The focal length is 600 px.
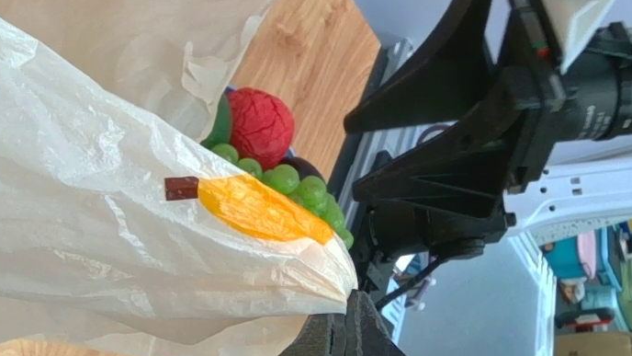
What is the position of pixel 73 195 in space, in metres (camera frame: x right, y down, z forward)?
(-0.048, 0.004, 0.120)

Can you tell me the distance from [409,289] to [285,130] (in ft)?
0.85

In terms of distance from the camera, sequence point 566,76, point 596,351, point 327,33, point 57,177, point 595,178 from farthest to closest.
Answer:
1. point 596,351
2. point 327,33
3. point 595,178
4. point 566,76
5. point 57,177

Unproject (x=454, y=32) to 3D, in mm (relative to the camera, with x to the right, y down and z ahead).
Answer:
(73, -76, 319)

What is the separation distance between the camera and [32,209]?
0.12 m

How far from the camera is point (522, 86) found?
0.26 meters

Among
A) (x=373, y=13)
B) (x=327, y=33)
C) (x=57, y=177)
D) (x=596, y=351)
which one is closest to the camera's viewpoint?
(x=57, y=177)

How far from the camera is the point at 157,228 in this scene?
12.1 centimetres

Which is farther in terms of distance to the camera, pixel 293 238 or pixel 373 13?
pixel 373 13

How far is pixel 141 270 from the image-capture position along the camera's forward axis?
0.12 metres

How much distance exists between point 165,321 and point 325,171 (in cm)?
47.3

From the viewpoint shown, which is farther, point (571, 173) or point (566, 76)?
point (571, 173)

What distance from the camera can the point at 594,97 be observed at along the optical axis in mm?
289

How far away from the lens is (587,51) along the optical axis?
0.29 meters

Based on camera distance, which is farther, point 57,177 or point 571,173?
point 571,173

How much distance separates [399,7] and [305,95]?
0.27 metres

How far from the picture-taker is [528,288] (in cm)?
99.6

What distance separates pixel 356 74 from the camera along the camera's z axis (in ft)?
2.31

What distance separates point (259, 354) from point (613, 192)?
1.547 ft

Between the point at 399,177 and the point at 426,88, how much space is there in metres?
0.06

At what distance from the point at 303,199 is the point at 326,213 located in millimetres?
34

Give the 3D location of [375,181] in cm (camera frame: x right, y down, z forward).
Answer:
(3.3, 0.2, 33.1)

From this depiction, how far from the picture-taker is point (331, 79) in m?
0.66
